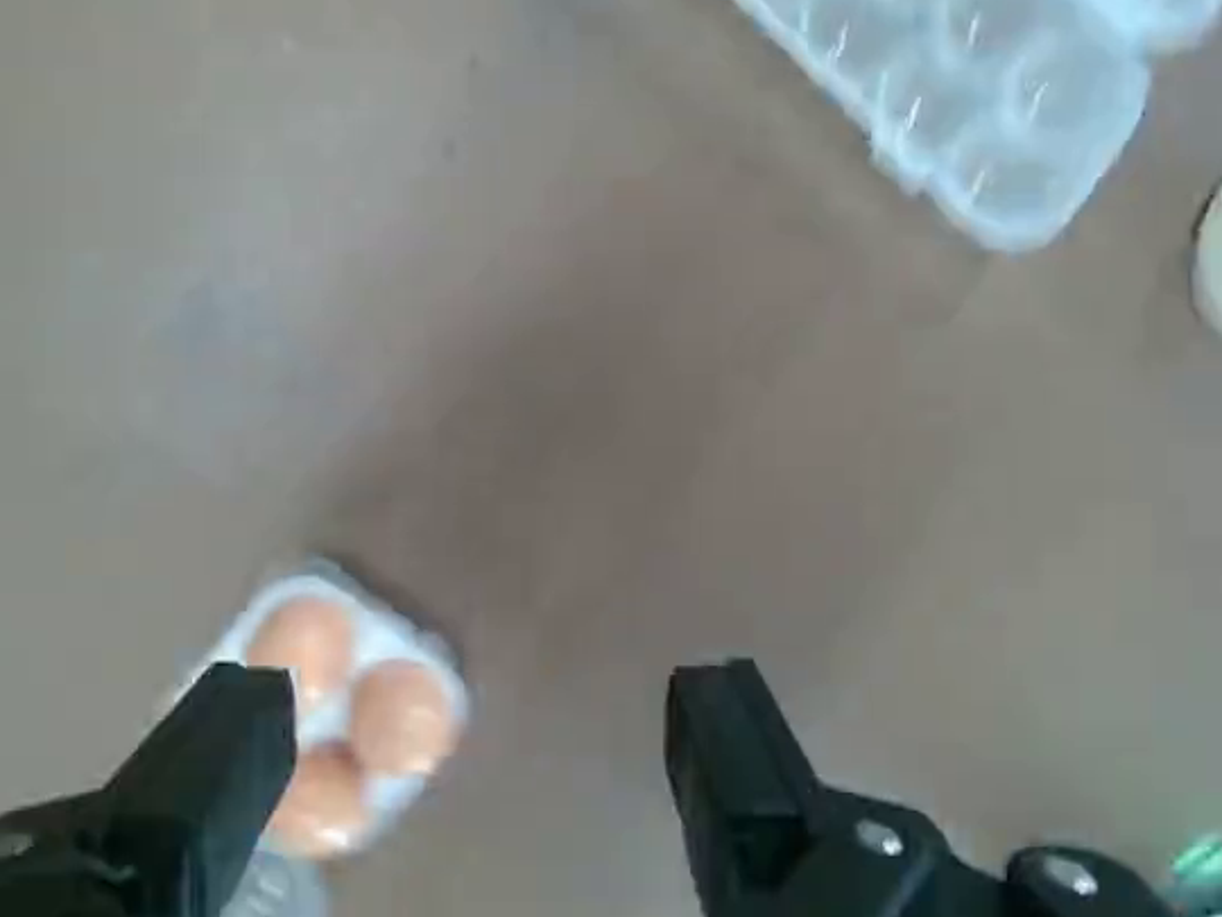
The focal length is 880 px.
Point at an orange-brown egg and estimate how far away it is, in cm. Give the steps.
Pixel: (306, 637)
Edges: (273, 611), (345, 683)
Size in pixels = √((345 - 273)² + (683 - 611)²) = 102 px
True size ≈ 4.3 cm
Distance = focal length × true size / size in pixels = 880 × 4.3 / 102 = 37.1 cm
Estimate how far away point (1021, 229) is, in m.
0.389
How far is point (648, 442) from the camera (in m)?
0.407
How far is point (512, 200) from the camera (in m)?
0.378
